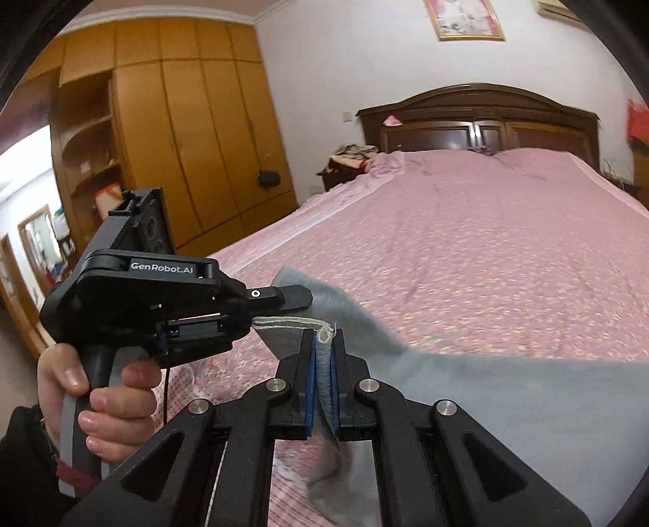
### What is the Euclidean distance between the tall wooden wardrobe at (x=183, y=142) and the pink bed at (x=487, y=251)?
2005 mm

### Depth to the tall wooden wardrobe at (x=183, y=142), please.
1486 mm

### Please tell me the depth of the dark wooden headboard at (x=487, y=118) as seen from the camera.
1380 mm

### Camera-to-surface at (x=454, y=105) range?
1471 mm

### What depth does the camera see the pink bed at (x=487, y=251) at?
351 mm

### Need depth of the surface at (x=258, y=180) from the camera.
2172 mm

